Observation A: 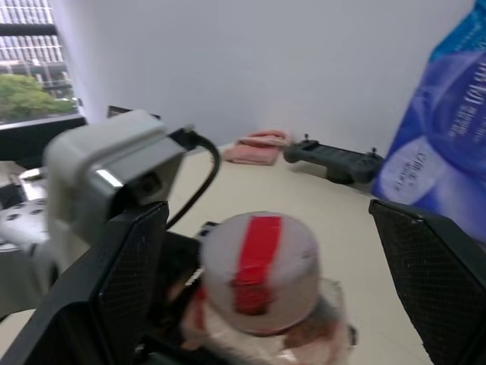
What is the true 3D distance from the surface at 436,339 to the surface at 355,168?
54.9 cm
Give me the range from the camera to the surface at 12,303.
18.8 cm
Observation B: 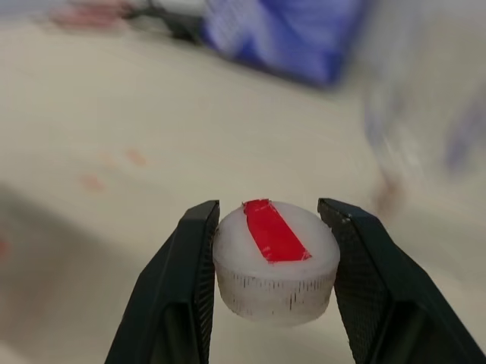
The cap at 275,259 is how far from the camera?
7.3 cm
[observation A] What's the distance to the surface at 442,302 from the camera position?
6.7 cm
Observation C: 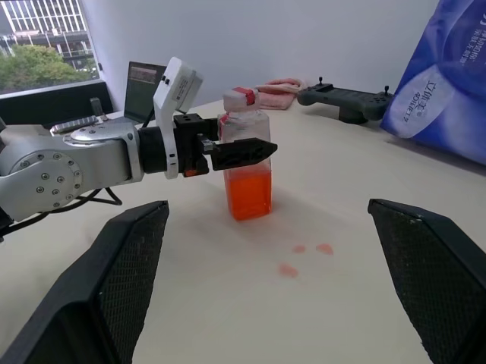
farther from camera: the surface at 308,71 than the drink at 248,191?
yes
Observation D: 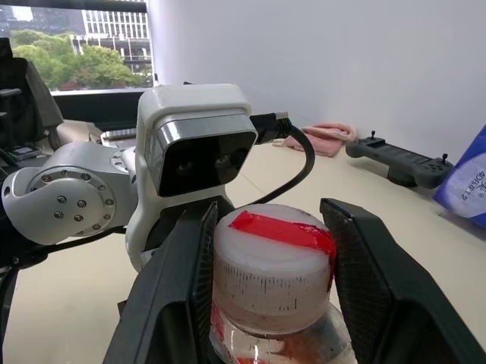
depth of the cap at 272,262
7.7 cm
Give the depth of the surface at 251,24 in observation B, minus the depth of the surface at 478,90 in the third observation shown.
8.1 cm
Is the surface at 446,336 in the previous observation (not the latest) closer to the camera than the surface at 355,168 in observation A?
yes
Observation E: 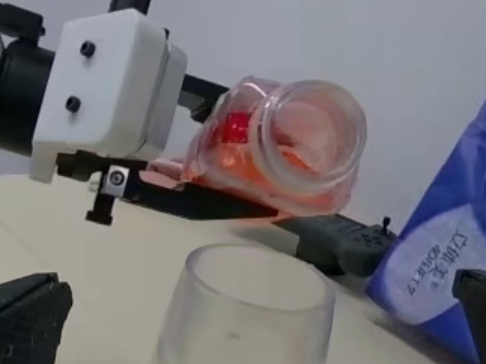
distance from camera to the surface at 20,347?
7.8 cm
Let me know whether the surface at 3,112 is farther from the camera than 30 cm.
no
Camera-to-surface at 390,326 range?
59.8 cm
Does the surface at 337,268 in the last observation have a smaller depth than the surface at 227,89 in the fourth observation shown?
no
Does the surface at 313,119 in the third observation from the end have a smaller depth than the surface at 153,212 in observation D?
no
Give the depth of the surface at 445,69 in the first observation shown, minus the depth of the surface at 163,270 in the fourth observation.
41.4 cm
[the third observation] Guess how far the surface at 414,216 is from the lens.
7.9 cm
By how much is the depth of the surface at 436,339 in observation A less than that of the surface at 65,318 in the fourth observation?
24.5 cm
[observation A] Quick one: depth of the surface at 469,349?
6.1 cm
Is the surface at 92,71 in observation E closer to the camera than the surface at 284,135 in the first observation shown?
yes
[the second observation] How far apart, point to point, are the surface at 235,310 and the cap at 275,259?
1.9 cm
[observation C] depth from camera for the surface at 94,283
5.9 cm
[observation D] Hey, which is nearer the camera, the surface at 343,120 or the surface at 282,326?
the surface at 282,326
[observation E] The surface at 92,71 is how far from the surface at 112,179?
4.9 cm
